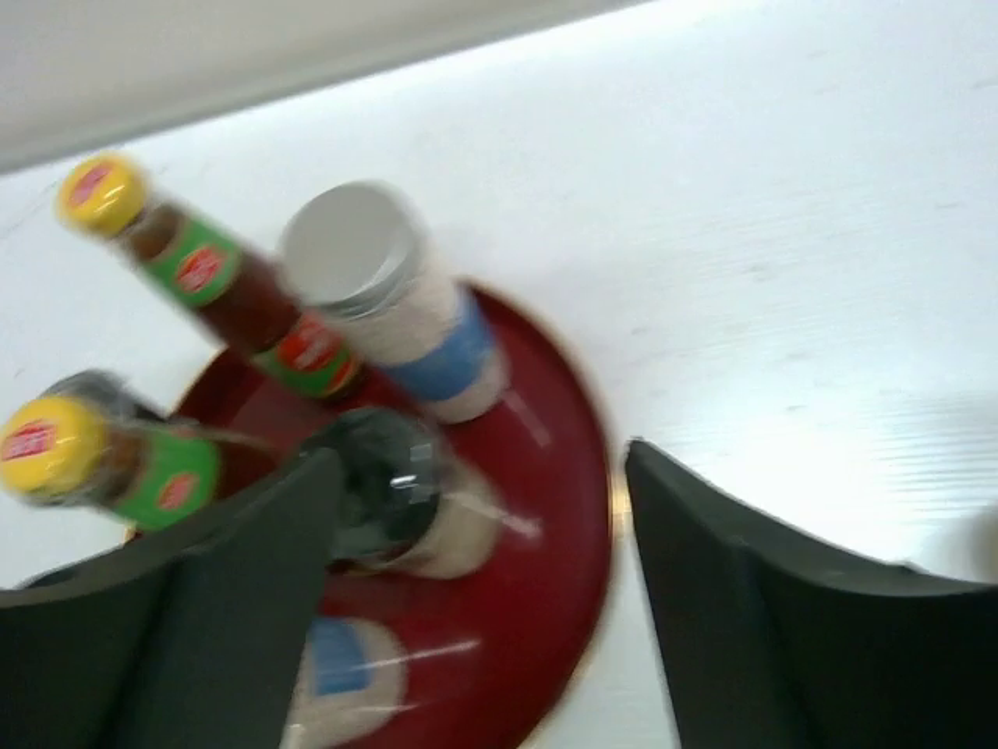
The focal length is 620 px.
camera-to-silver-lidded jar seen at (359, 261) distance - 23.6 cm.
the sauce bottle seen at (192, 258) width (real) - 3.8 cm.
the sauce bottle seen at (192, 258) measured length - 17.4 cm.
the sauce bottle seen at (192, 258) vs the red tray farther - The red tray.
